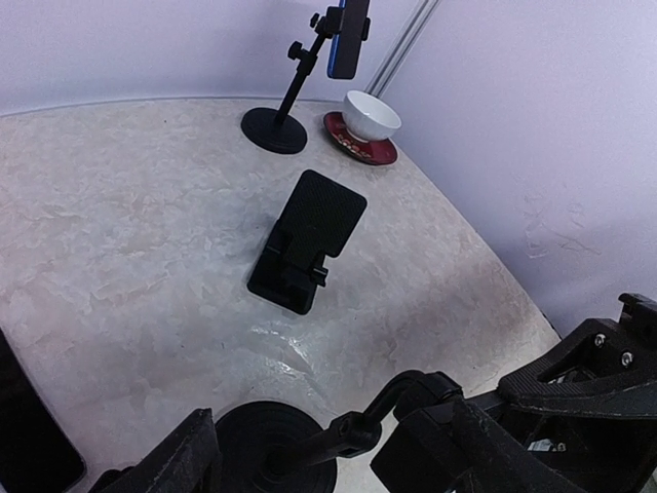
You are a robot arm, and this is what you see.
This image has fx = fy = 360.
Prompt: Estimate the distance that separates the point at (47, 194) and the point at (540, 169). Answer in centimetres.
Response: 79.5 cm

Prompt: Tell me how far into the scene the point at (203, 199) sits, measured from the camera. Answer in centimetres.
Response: 41.1 cm

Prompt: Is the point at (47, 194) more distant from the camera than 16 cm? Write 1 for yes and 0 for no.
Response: 1

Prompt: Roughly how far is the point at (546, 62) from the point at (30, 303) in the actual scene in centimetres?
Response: 85.5 cm

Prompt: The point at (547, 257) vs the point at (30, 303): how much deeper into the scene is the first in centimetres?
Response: 41.2 cm

